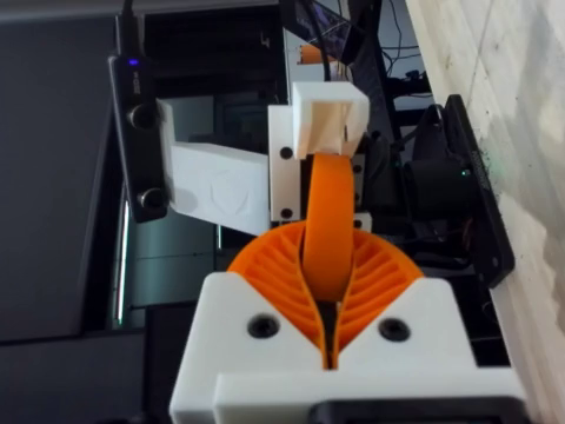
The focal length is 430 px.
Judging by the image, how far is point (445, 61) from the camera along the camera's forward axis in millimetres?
432

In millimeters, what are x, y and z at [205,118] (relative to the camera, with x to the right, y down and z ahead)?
(-592, -728, 3389)

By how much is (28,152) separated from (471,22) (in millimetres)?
2249

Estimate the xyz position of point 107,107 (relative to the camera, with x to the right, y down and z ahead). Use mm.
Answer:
(-851, -512, 2174)

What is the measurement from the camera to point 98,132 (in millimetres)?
2137

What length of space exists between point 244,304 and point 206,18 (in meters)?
2.440

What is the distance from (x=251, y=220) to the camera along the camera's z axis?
0.308 meters

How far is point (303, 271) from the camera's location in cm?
13.6

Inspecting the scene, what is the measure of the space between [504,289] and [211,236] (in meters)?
2.609

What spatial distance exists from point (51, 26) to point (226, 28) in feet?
3.003

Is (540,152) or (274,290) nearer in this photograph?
(274,290)

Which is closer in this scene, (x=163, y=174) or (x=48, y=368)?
(x=163, y=174)

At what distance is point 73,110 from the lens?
2187 millimetres

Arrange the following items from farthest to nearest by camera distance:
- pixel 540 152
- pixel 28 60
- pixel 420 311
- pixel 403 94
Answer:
pixel 28 60, pixel 403 94, pixel 540 152, pixel 420 311

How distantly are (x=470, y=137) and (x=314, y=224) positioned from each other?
297 millimetres

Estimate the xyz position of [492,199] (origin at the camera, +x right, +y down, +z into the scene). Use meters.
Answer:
(0.179, -0.010, 0.353)

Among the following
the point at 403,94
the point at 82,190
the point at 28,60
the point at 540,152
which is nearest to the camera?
the point at 540,152

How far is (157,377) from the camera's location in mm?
1624

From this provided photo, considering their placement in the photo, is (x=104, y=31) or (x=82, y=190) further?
(x=104, y=31)

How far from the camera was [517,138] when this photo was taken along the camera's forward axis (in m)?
0.308

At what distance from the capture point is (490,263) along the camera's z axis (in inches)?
14.08

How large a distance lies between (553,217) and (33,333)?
6.869 ft

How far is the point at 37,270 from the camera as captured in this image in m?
1.973
